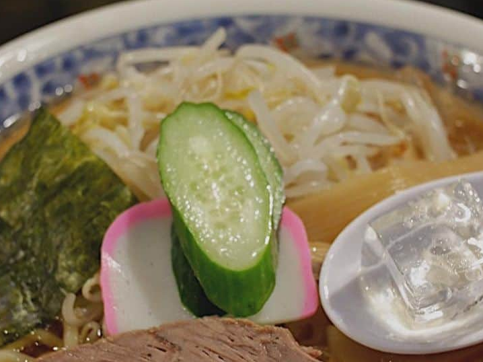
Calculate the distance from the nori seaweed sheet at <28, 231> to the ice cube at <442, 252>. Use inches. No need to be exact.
5 inches
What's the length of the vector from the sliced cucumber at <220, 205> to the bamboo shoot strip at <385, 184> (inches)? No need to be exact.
2 inches
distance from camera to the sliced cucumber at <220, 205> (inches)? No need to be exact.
13 inches
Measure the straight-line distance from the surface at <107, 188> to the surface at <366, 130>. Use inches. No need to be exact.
3 inches
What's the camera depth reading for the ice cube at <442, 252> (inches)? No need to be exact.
13 inches
